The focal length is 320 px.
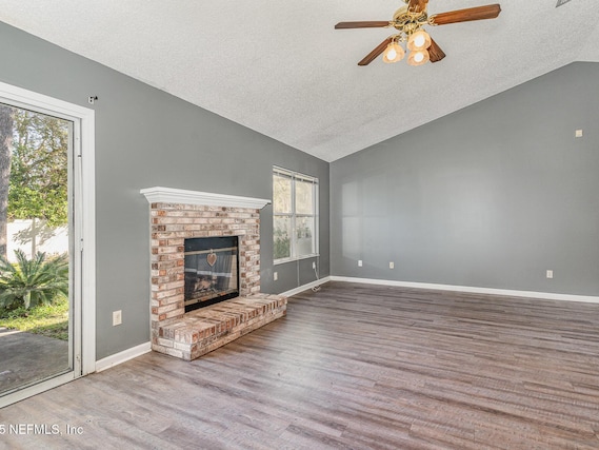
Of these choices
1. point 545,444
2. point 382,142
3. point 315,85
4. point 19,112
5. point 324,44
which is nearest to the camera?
point 545,444

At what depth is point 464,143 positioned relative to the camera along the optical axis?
5373 mm

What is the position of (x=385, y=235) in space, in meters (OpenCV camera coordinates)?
(1.64, 0.20, 6.01)

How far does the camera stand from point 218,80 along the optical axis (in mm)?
3158

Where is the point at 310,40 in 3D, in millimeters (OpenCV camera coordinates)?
(97, -1669, 2884)

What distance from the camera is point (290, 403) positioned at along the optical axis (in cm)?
208

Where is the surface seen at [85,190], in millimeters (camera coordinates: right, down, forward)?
(-1671, -272, 2512)

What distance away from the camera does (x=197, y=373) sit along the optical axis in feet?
8.21

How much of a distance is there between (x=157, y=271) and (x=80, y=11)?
6.58ft

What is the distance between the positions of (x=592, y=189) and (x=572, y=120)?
106 centimetres

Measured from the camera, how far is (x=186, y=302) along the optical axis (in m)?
3.35

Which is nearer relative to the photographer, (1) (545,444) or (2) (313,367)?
(1) (545,444)

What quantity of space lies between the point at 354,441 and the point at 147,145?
285 centimetres

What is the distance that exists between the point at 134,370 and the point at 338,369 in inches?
64.6

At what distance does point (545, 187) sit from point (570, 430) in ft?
13.9

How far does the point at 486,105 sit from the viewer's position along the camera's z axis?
522 cm

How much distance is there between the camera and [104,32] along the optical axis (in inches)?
90.6

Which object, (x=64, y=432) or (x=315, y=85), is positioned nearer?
(x=64, y=432)

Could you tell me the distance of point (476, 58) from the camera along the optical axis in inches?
153

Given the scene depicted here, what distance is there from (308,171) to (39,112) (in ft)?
13.4

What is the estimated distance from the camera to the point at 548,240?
484 cm

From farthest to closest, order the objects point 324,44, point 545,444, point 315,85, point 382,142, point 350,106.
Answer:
point 382,142 → point 350,106 → point 315,85 → point 324,44 → point 545,444

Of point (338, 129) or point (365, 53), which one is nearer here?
point (365, 53)
